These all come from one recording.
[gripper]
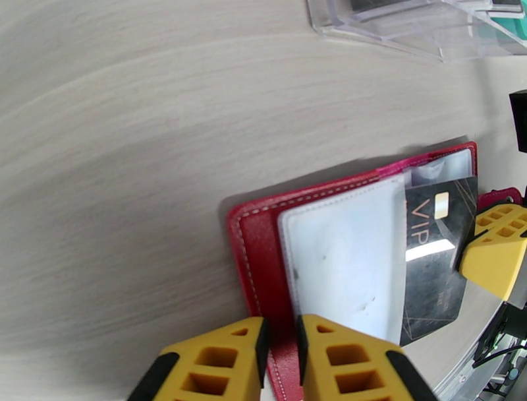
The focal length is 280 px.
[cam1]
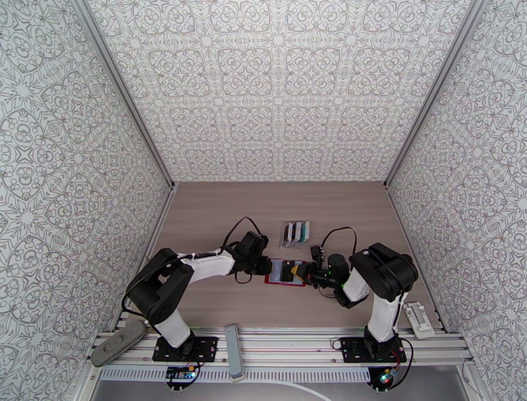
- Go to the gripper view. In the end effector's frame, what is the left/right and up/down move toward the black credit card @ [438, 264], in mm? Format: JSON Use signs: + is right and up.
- {"right_mm": 76, "up_mm": 7}
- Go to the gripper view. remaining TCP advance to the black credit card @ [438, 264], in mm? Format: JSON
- {"estimate_mm": 24}
